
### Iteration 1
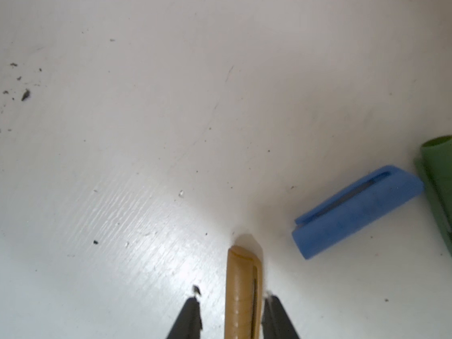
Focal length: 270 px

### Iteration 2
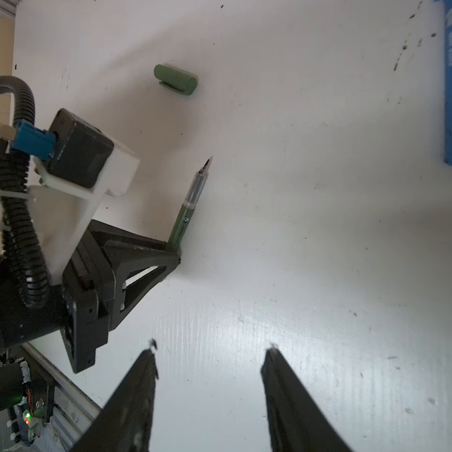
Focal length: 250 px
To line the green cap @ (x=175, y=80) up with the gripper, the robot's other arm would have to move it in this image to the right.
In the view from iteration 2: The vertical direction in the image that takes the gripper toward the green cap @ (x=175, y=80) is up.
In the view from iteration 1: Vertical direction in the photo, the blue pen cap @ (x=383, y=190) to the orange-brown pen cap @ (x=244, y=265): down.
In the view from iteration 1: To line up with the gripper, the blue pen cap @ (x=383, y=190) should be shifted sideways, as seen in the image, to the left.
